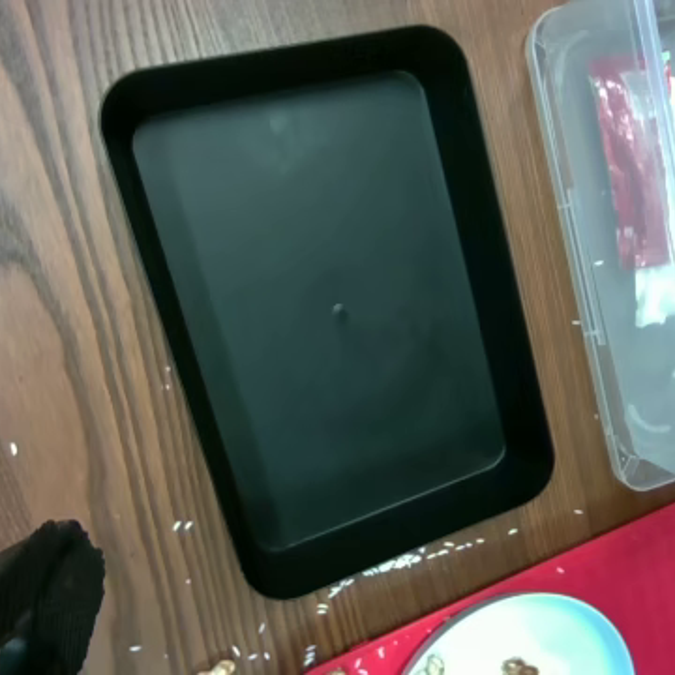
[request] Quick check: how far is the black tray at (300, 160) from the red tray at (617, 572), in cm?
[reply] Around 34.8 cm.
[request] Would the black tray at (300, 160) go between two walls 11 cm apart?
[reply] No.
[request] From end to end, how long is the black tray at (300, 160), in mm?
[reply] Around 284 mm.
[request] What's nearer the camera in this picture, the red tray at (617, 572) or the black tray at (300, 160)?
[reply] The black tray.
